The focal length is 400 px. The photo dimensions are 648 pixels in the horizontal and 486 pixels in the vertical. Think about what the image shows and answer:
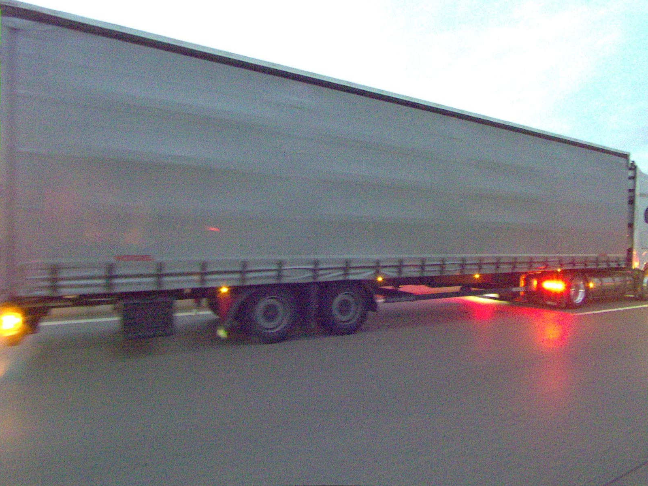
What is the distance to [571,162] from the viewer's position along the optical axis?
378 inches

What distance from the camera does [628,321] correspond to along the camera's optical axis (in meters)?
8.26

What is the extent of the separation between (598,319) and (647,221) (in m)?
4.97

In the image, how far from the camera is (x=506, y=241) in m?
8.42

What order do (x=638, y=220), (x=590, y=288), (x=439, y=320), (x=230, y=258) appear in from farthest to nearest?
(x=638, y=220) → (x=590, y=288) → (x=439, y=320) → (x=230, y=258)

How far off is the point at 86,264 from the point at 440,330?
18.5ft

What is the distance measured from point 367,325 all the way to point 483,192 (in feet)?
11.6

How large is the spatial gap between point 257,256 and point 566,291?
8.13 metres

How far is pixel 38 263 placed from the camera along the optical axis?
4.49 metres

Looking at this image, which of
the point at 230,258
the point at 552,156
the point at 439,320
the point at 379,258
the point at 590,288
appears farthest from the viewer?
the point at 590,288

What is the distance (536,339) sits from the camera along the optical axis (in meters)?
6.60

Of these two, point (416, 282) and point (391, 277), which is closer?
point (391, 277)

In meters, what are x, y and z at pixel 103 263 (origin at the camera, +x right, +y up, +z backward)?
(-2.63, -0.23, -4.80)

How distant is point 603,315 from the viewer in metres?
8.92

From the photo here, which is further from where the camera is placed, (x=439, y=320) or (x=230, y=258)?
(x=439, y=320)

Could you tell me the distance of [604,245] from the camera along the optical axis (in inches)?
422

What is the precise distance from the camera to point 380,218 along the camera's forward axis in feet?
22.1

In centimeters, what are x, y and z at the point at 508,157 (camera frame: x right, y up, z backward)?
(388, 172, -834)

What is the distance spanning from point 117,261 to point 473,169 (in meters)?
6.43

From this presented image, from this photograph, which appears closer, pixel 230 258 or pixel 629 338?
pixel 230 258

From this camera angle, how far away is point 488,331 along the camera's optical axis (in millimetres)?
7099

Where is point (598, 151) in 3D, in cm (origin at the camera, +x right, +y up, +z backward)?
(698, 223, -1001)

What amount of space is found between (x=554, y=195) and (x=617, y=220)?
305cm
